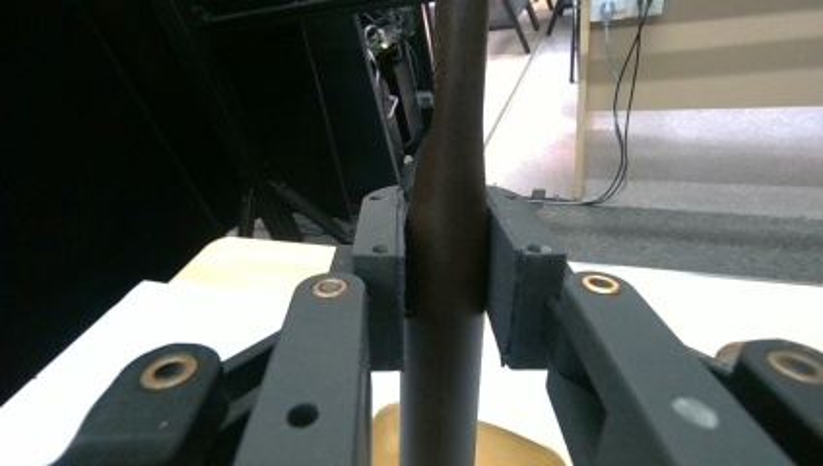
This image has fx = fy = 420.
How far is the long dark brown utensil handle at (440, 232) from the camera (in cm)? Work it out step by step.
True span ≈ 1.8 cm
Edge pixels: (406, 231), (487, 234)
Span in the image = sqrt((487 - 406)^2 + (234 - 231)^2) = 81 px
Distance = focal length * true span / span in the image = 420 * 1.8 / 81 = 9.3 cm
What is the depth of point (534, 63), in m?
2.676
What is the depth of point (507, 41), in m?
3.096
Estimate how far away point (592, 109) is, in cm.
127.6
